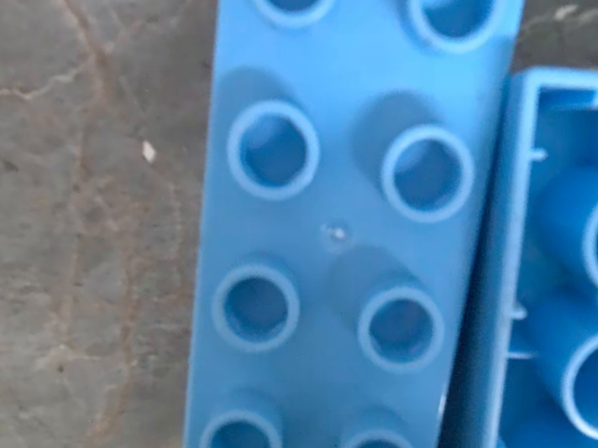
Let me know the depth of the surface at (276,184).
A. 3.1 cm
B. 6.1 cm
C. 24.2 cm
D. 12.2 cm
B

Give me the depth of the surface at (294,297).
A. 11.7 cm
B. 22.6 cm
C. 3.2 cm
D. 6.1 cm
D

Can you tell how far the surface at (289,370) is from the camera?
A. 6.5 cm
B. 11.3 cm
A

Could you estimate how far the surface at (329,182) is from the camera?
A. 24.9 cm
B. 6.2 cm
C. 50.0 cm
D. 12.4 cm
B

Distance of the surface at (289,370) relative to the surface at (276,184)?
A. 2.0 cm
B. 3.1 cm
A

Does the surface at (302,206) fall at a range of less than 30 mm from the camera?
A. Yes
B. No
B

